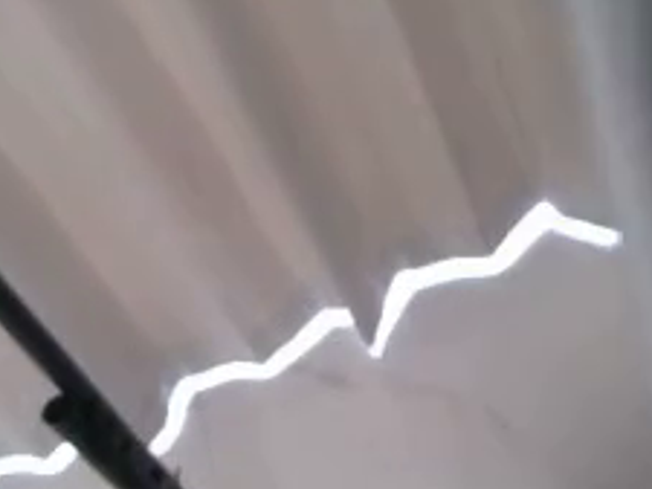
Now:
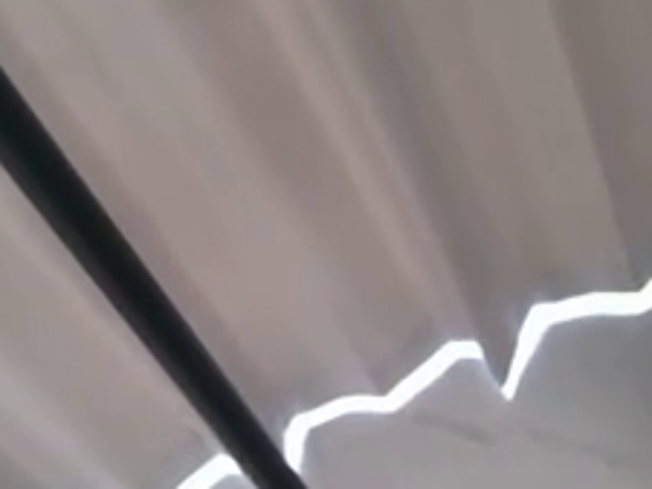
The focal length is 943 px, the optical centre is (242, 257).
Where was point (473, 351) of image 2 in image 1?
[345, 319]
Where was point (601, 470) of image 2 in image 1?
[443, 411]
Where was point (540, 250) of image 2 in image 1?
[395, 213]
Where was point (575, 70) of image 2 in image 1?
[412, 49]
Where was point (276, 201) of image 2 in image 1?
[146, 163]
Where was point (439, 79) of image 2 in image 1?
[288, 54]
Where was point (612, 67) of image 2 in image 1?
[447, 47]
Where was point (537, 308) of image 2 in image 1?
[401, 274]
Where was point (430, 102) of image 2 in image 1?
[281, 75]
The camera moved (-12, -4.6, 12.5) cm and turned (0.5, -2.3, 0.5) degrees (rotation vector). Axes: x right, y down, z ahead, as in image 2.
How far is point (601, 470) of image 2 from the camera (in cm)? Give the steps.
Match in image 1: (443, 411)
Lens distortion: small
Corrected for the turn = (443, 411) rotated by (-0.5, 2.3, -0.5) degrees = (485, 419)
Shift in x = 485 - 601 = -116 px
Pixels from centre = 485 - 242 = 243 px
Depth = (focal length * move right - pixels from centre * move ahead) / shift = (943 * (-12) - 243 * 12.5) / (-116) = (-11316 - 3037.5) / (-116) = -14353.5 / (-116) = 123.7 cm
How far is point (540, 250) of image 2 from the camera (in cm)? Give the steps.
Match in image 1: (395, 213)
Lens distortion: small
Corrected for the turn = (395, 213) rotated by (-0.5, 2.3, -0.5) degrees = (434, 219)
Shift in x = 434 - 540 = -106 px
Pixels from centre = 434 - 242 = 192 px
Depth = (focal length * move right - pixels from centre * move ahead) / shift = (943 * (-12) - 192 * 12.5) / (-106) = (-11316 - 2400) / (-106) = -13716 / (-106) = 129.4 cm
